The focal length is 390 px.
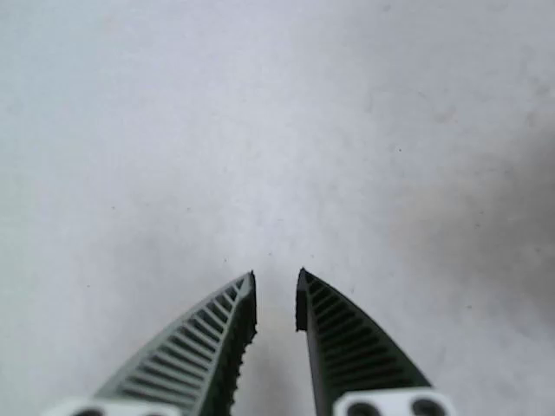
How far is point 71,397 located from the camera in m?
0.14

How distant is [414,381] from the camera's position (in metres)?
0.07

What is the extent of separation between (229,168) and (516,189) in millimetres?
103

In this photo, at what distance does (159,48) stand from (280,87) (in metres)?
0.06

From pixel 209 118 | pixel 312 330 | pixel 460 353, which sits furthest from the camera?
pixel 209 118

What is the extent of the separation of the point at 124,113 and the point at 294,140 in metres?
0.08

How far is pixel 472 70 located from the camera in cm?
14.8

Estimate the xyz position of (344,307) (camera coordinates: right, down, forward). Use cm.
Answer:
(1.8, 2.4, 9.3)

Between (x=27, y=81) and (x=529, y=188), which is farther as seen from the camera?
(x=27, y=81)

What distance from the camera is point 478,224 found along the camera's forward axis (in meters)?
0.13

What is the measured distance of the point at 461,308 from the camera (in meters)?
0.13

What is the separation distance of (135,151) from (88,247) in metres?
0.04

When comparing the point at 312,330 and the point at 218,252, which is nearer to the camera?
the point at 312,330

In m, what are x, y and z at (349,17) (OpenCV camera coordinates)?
(0.035, -0.079, 0.168)

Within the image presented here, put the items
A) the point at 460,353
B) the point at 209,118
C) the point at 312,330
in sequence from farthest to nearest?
the point at 209,118
the point at 460,353
the point at 312,330

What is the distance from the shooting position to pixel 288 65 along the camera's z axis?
167 mm

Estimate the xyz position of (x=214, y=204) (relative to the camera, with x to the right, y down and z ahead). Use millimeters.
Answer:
(-21, 0, 156)

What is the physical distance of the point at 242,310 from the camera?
106 millimetres

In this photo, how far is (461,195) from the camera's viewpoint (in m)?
0.14

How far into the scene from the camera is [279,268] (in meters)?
0.14

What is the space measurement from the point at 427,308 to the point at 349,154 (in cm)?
6.1

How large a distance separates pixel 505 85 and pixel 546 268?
66 mm
